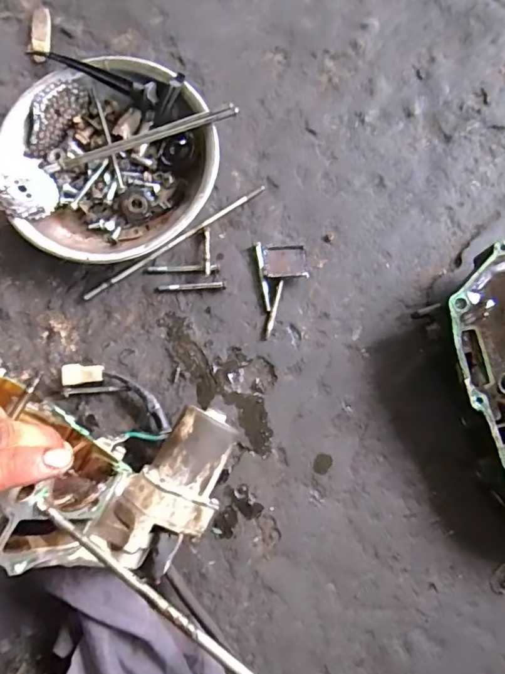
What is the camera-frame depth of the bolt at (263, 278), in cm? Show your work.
Edges: (257, 242), (268, 313)
True size across the line of sight ≈ 6.9 cm
Size in the image = √((268 − 257)² + (313 − 242)²) = 72 px
Focal length ≈ 470 px
Distance = focal length × true size ÷ size in the image = 470 × 6.9 ÷ 72 = 45.0 cm
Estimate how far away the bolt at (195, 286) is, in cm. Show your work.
Edges: (155, 288), (225, 285)
True size across the line of sight ≈ 6.7 cm
Size in the image = √((225 − 155)² + (288 − 285)²) = 70 px
Distance = focal length × true size ÷ size in the image = 470 × 6.7 ÷ 70 = 45.0 cm
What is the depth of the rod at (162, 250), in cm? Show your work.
Edges: (83, 299), (265, 188)
True size across the line of sight ≈ 20.9 cm
Size in the image = √((265 − 83)² + (299 − 188)²) = 213 px
Distance = focal length × true size ÷ size in the image = 470 × 20.9 ÷ 213 = 46.1 cm
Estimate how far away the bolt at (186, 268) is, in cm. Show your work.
Edges: (145, 270), (219, 267)
True size across the line of sight ≈ 7.1 cm
Size in the image = √((219 − 145)² + (270 − 267)²) = 74 px
Distance = focal length × true size ÷ size in the image = 470 × 7.1 ÷ 74 = 45.1 cm
